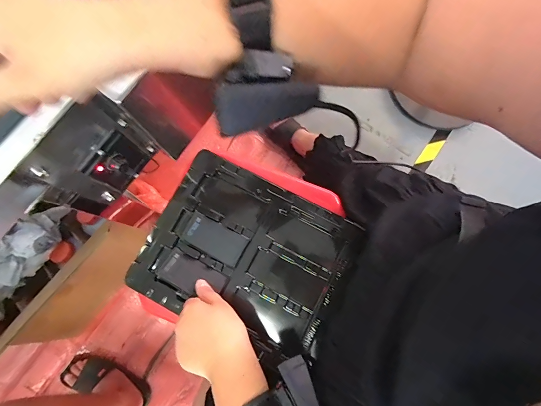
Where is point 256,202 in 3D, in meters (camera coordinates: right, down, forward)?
(-0.020, -0.001, 0.465)

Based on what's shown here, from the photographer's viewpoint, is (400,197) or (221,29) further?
(400,197)

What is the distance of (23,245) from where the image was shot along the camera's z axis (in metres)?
0.686

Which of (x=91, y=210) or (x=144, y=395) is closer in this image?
(x=91, y=210)

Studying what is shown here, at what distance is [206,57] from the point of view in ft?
0.663

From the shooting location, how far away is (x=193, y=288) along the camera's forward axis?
427 millimetres

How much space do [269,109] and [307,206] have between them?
0.262 metres

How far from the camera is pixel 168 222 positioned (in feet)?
1.479

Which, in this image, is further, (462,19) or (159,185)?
(159,185)

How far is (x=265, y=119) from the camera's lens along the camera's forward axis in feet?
0.700

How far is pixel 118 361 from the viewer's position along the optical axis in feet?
3.097

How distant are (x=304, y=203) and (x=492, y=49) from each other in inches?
11.92

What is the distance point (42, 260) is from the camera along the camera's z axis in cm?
72.2

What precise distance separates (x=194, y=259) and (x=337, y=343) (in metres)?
0.215

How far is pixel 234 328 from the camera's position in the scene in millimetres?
356

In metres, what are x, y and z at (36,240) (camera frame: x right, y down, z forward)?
(-0.506, 0.080, 0.697)

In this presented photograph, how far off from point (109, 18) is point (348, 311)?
1.136 ft

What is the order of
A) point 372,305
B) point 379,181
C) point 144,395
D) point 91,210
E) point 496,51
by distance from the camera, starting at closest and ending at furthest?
point 496,51
point 372,305
point 91,210
point 379,181
point 144,395

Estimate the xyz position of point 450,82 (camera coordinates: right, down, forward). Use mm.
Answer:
(113, -76, 202)

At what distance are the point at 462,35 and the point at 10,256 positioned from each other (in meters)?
0.854

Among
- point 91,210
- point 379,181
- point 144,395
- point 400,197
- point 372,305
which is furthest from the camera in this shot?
point 144,395

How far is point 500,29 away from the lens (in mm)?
174

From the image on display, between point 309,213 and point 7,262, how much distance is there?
65.9cm
